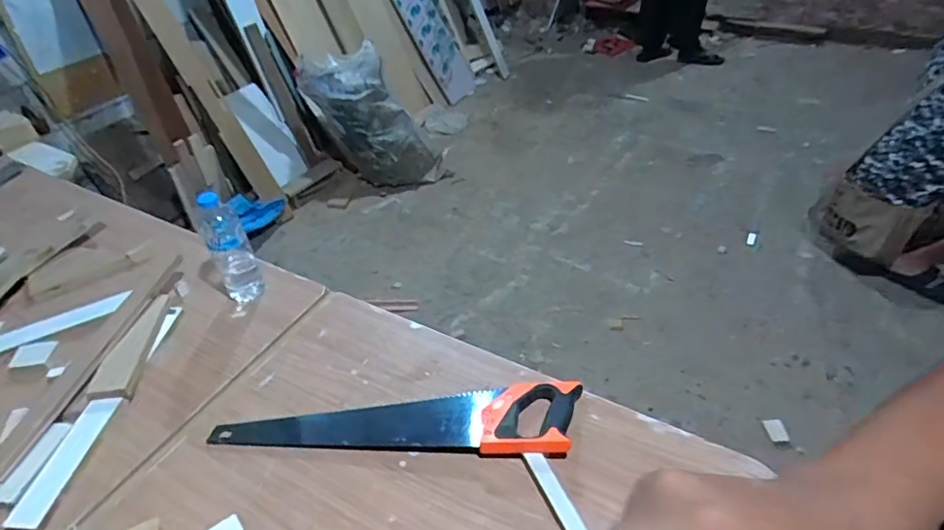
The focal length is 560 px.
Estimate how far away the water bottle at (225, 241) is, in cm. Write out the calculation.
Opposite edges: (202, 191), (253, 301)
Actual size ≈ 21.3 cm
Size in pixels = √((253 - 202)² + (301 - 191)²) = 121 px
Distance from the camera = focal length · actual size / size in pixels = 560 · 21.3 / 121 = 98.6 cm
